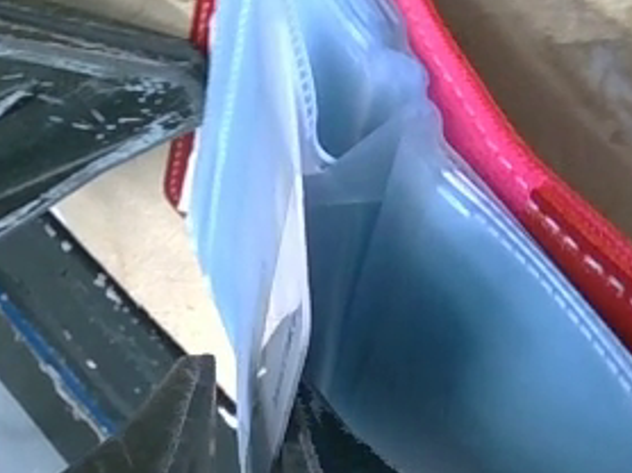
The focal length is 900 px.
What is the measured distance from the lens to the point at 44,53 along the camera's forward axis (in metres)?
0.172

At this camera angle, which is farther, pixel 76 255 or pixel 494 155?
pixel 76 255

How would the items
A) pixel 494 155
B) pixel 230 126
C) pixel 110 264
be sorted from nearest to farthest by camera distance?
1. pixel 494 155
2. pixel 230 126
3. pixel 110 264

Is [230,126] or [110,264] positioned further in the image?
[110,264]

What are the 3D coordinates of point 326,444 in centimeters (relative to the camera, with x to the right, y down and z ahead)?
(0.1, 2.5, 10.8)

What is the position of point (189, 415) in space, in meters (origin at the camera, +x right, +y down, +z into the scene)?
(-0.016, 0.023, 0.114)

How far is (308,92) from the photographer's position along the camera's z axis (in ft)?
0.438

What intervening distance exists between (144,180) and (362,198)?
11.5cm

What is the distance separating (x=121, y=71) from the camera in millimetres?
176

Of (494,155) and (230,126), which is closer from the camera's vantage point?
(494,155)

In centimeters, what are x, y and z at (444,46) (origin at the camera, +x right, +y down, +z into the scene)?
(1.7, -2.6, 12.7)

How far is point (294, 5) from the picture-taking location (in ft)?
0.463

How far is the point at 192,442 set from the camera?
109mm

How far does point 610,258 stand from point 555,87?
3.1cm

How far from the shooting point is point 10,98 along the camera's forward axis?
17.7 cm

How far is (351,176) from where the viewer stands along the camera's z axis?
128 millimetres

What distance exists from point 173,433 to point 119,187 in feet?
0.483

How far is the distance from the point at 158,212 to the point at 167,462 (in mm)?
145

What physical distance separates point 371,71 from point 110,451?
0.064 meters

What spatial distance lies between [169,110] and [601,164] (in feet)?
0.285

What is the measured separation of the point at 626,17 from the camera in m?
0.127

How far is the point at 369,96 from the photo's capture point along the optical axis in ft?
0.425

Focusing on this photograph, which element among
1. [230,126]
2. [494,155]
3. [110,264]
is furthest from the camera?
[110,264]
